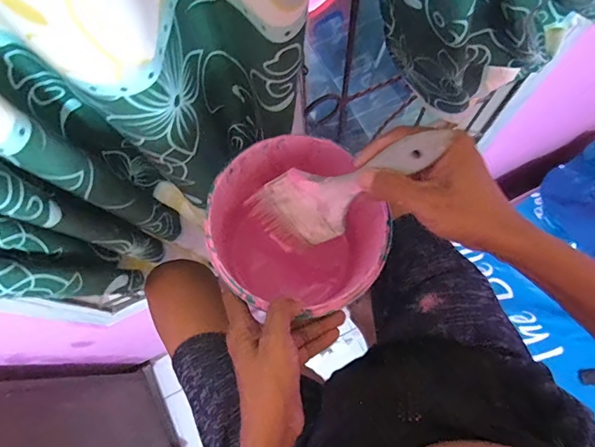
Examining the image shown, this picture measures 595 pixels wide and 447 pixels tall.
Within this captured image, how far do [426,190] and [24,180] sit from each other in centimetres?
31.7

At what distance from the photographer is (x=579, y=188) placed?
5.547 feet

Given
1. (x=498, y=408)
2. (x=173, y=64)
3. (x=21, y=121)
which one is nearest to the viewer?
(x=21, y=121)

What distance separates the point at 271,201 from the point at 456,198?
0.163 m

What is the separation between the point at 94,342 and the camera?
1.465 m

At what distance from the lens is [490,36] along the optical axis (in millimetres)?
537

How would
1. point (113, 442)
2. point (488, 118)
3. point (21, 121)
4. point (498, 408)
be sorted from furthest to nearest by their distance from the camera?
1. point (113, 442)
2. point (488, 118)
3. point (498, 408)
4. point (21, 121)

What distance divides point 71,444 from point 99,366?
0.298m

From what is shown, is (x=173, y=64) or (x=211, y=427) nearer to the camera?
(x=173, y=64)

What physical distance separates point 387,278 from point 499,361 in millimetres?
135

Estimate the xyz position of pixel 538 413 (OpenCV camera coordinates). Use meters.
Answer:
(0.222, 0.174, 0.387)

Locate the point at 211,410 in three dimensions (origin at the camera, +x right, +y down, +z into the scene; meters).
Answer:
(-0.089, 0.193, 0.435)

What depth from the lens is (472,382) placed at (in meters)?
0.402

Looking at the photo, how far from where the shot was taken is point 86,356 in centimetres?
147.6

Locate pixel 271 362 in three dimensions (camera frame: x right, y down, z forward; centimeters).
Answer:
(-1.9, 10.0, 30.3)

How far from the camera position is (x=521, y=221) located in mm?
298

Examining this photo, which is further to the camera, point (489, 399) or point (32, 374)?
point (32, 374)

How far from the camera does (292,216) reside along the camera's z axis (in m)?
0.386

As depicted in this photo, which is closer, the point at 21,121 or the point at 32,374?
the point at 21,121

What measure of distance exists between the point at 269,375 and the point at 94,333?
4.483ft

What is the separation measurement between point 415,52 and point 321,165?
0.194 m

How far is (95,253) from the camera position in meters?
0.534

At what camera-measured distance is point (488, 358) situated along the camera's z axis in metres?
0.413
